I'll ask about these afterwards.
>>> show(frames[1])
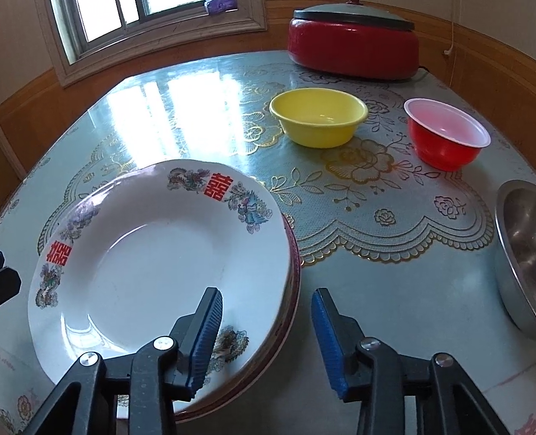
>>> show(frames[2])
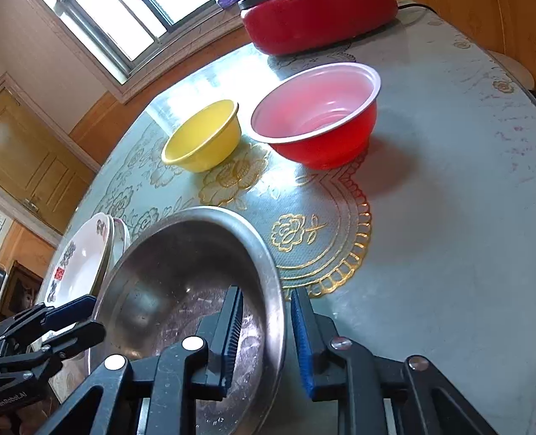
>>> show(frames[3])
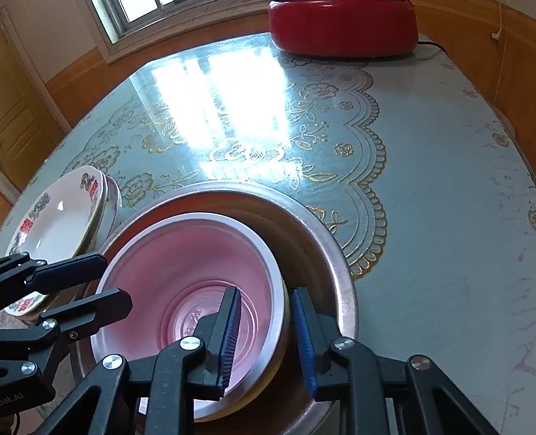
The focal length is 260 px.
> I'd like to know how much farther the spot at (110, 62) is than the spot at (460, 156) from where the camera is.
~116.1 cm
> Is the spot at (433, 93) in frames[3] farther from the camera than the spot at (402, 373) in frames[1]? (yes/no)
Yes
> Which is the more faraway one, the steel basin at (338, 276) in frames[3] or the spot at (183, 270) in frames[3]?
The spot at (183, 270) in frames[3]
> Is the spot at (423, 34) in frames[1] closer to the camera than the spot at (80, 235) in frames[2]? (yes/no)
No
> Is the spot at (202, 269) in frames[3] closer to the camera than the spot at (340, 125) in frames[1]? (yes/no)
Yes
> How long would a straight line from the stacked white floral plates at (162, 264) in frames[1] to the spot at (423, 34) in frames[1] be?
~163.4 cm
